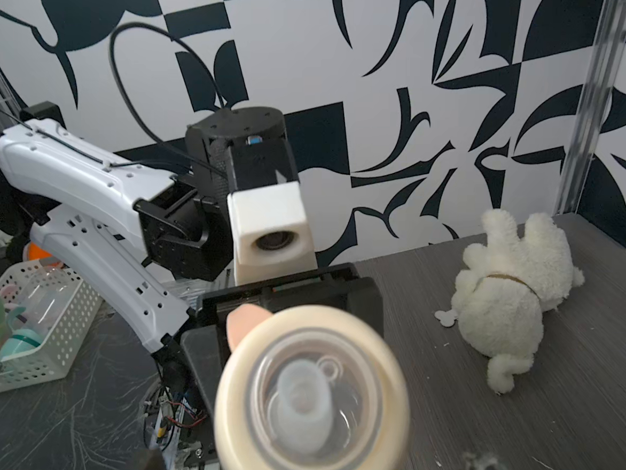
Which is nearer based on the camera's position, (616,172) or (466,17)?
(466,17)

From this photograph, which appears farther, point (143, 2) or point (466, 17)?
point (466, 17)

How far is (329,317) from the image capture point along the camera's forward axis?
0.360ft

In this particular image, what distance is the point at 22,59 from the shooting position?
0.598m

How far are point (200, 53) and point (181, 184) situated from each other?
35.8 centimetres

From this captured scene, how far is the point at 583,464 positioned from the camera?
384mm

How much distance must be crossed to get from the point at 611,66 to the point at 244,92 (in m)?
0.654

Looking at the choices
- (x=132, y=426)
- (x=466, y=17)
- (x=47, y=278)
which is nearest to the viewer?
(x=132, y=426)

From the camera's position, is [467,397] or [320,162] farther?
[320,162]

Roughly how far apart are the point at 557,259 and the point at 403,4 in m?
0.446

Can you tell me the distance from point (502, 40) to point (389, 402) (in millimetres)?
724

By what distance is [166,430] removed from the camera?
0.509 m

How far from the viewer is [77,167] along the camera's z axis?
0.346 meters

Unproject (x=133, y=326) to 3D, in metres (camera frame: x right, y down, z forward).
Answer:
(-0.232, 0.112, 0.464)

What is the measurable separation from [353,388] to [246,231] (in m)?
0.073

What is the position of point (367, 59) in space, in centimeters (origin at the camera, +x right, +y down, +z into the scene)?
(9.4, -28.0, 63.9)

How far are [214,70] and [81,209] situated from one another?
0.359m

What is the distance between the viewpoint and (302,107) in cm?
66.9

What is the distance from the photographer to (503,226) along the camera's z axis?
1.840ft

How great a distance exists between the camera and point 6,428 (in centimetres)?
57.2

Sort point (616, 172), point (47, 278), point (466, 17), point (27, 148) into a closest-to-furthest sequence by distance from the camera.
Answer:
point (27, 148)
point (466, 17)
point (616, 172)
point (47, 278)

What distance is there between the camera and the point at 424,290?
654 millimetres

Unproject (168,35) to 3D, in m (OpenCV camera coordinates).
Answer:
(-0.229, -0.292, 0.598)
